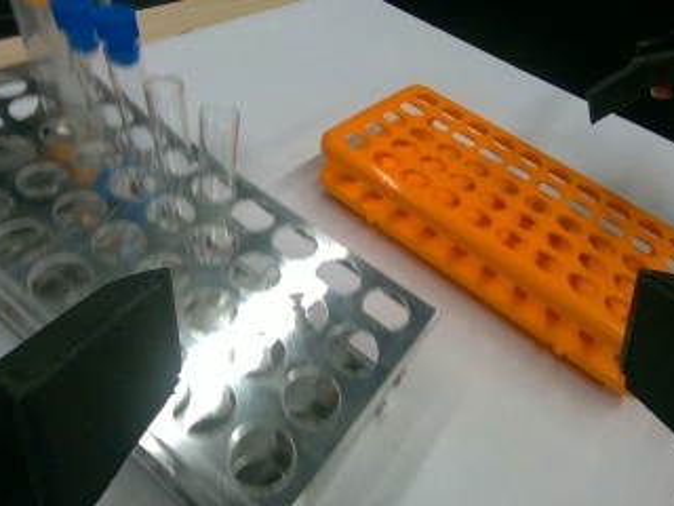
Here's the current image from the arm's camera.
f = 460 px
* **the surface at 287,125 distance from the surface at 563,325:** 10 inches
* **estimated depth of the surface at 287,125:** 15 inches
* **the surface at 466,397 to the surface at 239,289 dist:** 6 inches
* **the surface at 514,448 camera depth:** 9 inches
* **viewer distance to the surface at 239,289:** 7 inches
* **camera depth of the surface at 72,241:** 7 inches
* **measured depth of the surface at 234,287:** 7 inches
